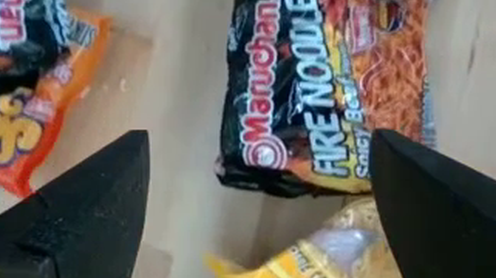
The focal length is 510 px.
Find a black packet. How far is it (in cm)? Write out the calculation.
Location: (328, 74)
Endpoints: (227, 74), (429, 83)
Span in pixels = √((429 − 227)² + (83 − 74)²) = 202 px
Actual span ≈ 10.6 cm
Depth = focal length × actual span / span in pixels = 510 × 10.6 / 202 = 26.8 cm
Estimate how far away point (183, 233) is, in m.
0.29
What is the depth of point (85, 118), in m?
0.32
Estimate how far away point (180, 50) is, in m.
0.32
